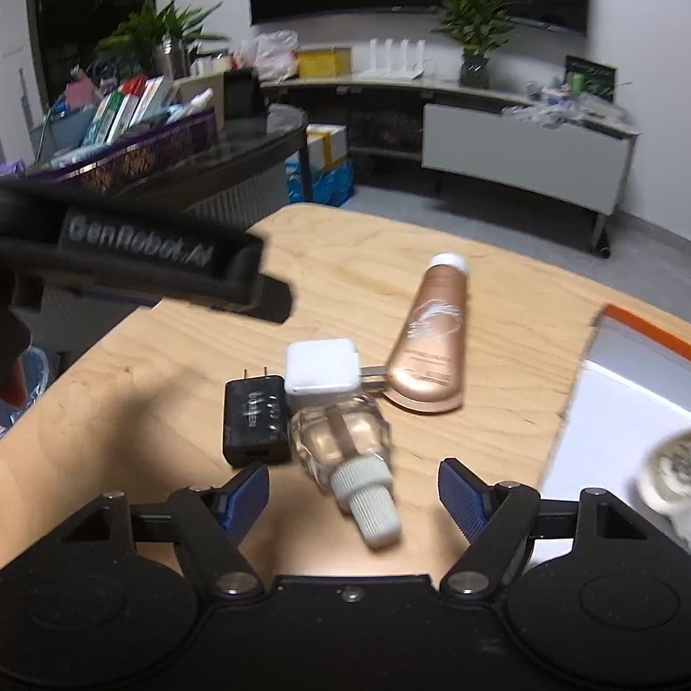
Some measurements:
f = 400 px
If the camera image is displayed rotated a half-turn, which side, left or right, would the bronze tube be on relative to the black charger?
left

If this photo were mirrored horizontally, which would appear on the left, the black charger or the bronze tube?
the bronze tube

